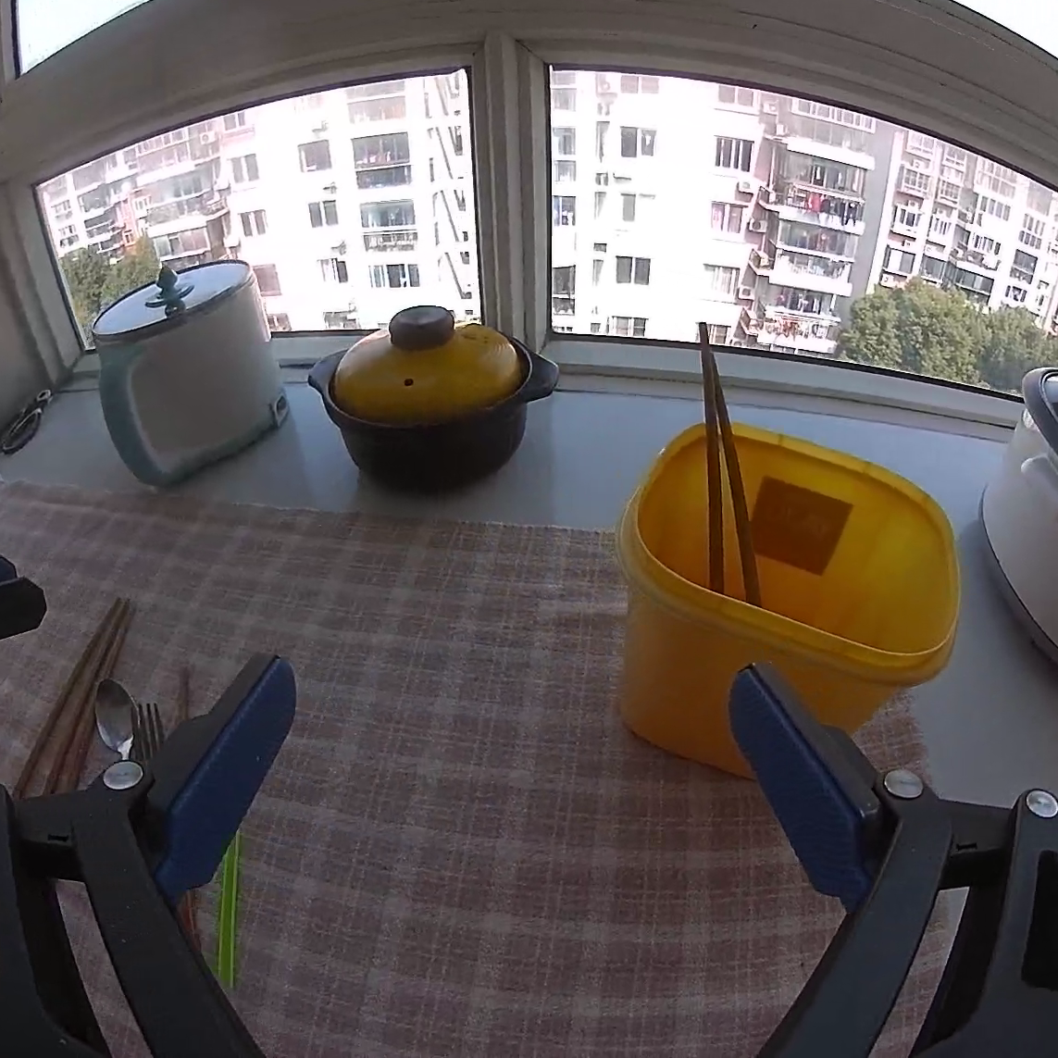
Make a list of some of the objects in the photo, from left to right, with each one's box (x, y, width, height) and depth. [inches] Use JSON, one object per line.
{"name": "wooden chopstick", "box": [43, 599, 86, 195], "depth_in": 11.3}
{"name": "wooden chopstick", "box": [48, 600, 87, 193], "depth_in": 9.6}
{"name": "metal spoon", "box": [93, 678, 41, 82], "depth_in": 11.1}
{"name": "white ceramic pot", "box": [93, 260, 194, 226], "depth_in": 16.3}
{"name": "metal fork", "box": [132, 703, 34, 62], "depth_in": 10.8}
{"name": "green stick", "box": [216, 831, 25, 158], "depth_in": 8.8}
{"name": "black pot with yellow lid", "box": [308, 306, 250, 185], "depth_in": 15.0}
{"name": "yellow plastic container", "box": [617, 424, 342, 352], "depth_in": 9.9}

